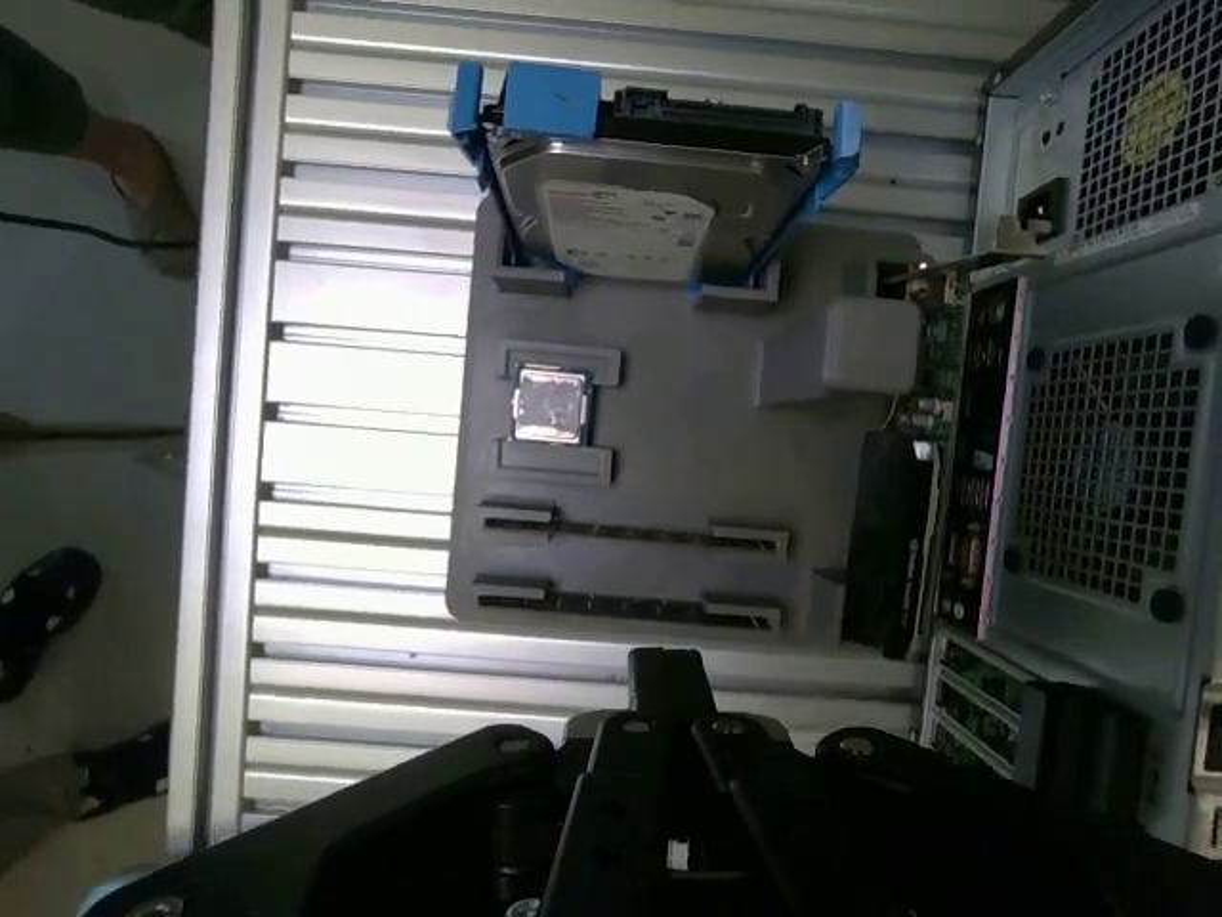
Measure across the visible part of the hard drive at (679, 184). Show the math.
True span ≈ 11.2 cm
Opposite edges: (472, 158), (821, 202)
Apparent span = √((821 - 472)² + (202 - 158)²) = 352 px
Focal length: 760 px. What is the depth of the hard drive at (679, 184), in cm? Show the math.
Distance from the camera = focal length · true span / apparent span = 760 · 11.2 / 352 = 24.2 cm
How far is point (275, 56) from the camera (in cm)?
36.2
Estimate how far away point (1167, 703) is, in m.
0.22
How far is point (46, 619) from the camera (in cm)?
112.4
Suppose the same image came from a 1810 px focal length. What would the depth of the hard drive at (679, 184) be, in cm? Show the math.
Distance from the camera = focal length · true span / apparent span = 1810 · 11.2 / 352 = 57.6 cm
